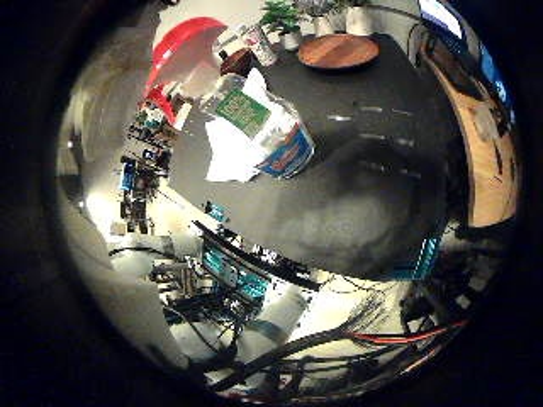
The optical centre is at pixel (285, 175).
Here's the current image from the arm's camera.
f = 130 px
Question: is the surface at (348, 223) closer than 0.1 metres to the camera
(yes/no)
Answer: no

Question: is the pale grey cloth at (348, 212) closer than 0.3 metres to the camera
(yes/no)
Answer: yes

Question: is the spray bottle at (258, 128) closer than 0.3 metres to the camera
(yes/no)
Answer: yes

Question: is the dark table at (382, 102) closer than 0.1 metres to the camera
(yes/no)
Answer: no

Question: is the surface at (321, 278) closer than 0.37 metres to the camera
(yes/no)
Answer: no

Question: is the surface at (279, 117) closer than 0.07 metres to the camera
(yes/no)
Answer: no

